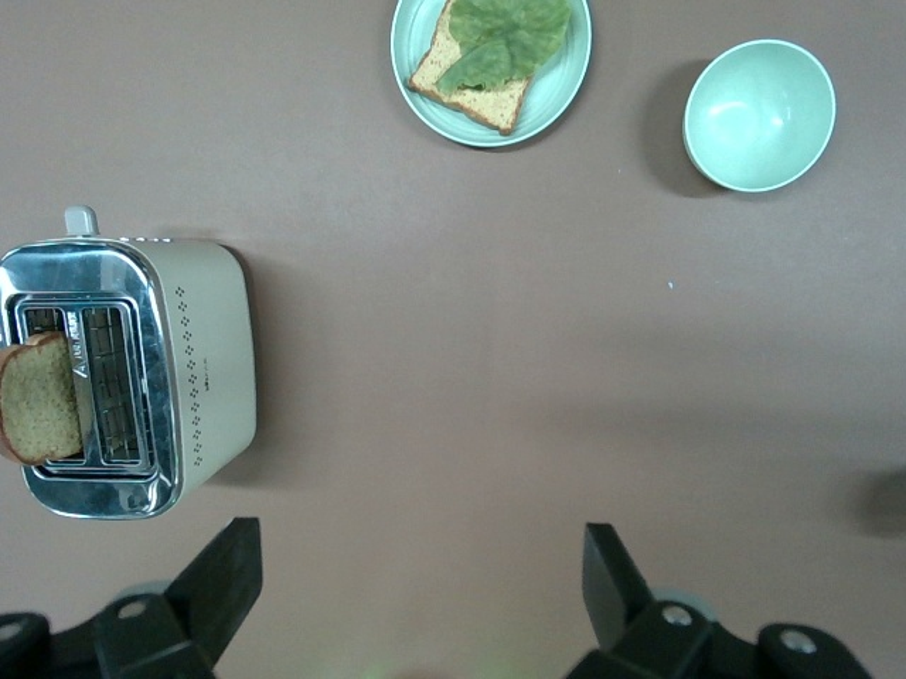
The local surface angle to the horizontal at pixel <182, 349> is 87°.
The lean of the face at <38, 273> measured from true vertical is 88°.
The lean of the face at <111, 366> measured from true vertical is 59°.
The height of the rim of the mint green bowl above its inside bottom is 0.038 meters.
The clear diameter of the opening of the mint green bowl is 0.125 meters.
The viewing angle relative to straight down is 10°.
